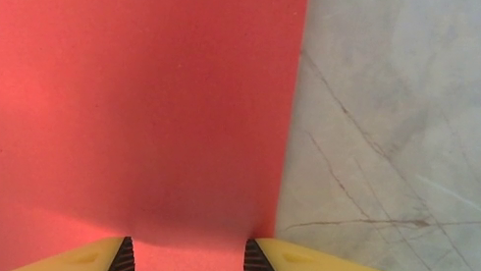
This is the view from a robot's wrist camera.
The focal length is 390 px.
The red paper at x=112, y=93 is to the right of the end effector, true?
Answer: No.
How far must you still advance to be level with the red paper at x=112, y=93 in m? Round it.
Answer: Around 0.01 m forward.
